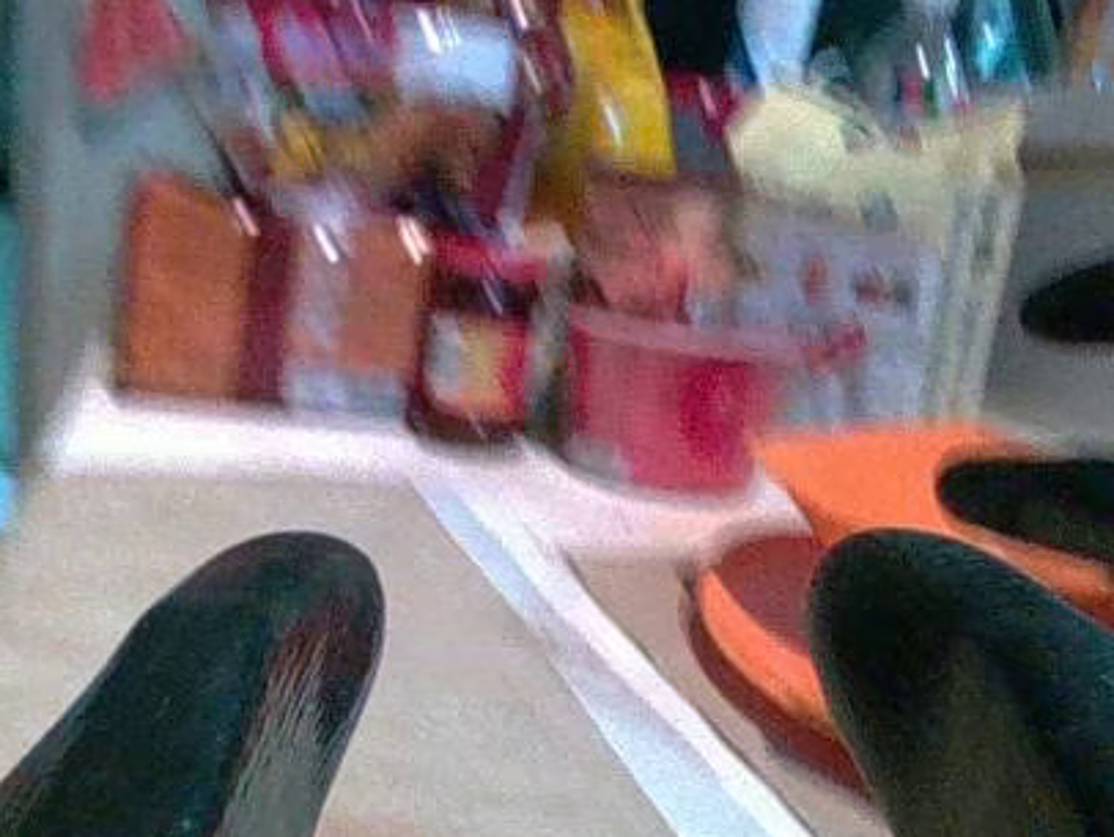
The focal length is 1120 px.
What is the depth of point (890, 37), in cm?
67.3
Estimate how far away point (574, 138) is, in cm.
62.2
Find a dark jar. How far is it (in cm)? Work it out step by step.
Pixel: (476, 355)
Opposite edges: (463, 444), (493, 243)
Apparent size = sqrt((493 - 463)^2 + (444 - 243)^2) = 203 px
Real size ≈ 10.5 cm
Depth = focal length * real size / apparent size = 1120 * 10.5 / 203 = 57.9 cm
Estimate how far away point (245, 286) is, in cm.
56.9
